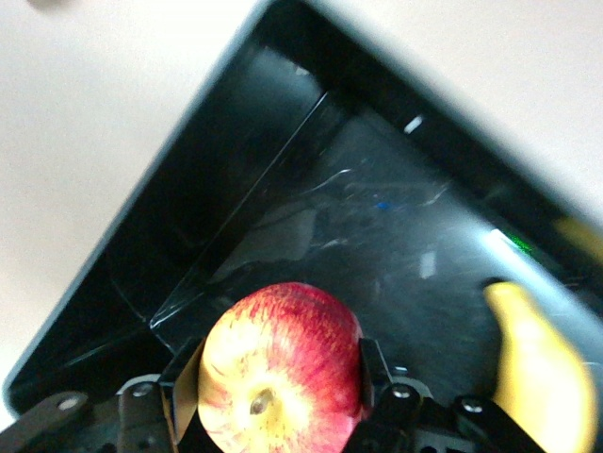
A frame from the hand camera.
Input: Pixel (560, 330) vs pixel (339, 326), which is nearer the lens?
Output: Pixel (339, 326), it seems.
